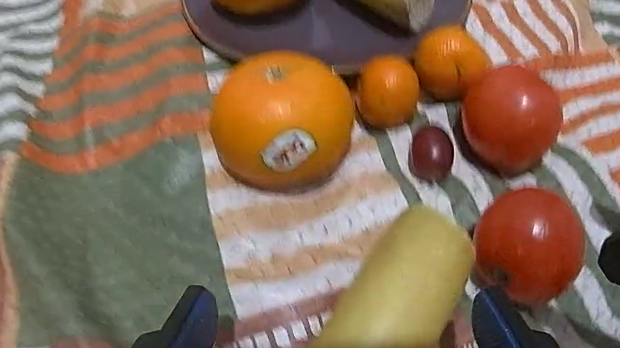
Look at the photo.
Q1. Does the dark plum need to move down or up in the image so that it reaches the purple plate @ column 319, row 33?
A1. up

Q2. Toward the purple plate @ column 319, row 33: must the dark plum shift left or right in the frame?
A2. left

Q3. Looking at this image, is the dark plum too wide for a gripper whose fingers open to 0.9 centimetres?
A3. yes

